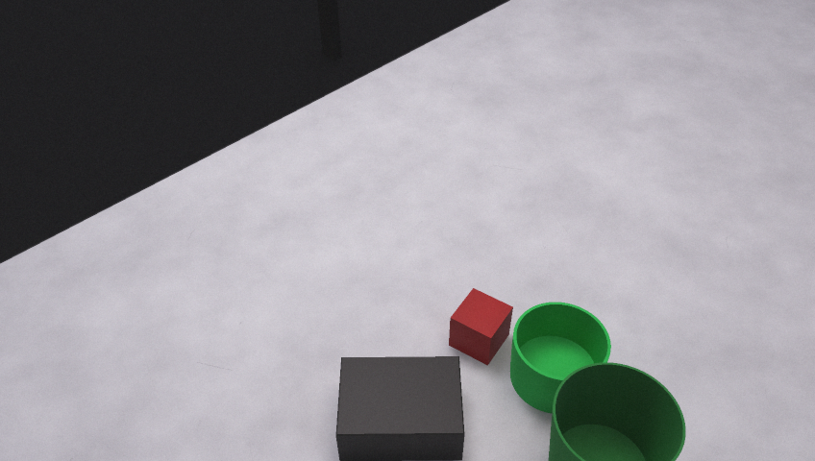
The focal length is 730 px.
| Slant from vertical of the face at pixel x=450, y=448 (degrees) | 0 |
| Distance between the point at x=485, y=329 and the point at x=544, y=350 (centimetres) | 4.7 |
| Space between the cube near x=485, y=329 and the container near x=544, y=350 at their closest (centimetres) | 1.1 |
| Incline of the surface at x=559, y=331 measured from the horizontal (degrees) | 86 |
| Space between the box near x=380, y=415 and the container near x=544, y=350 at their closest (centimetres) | 3.5 |
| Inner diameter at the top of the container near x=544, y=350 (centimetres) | 5.7 |
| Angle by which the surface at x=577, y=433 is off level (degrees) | 0 |
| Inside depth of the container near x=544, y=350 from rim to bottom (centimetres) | 3.3 |
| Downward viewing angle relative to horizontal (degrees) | 45 |
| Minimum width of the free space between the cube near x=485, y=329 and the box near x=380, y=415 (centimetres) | 2.4 |
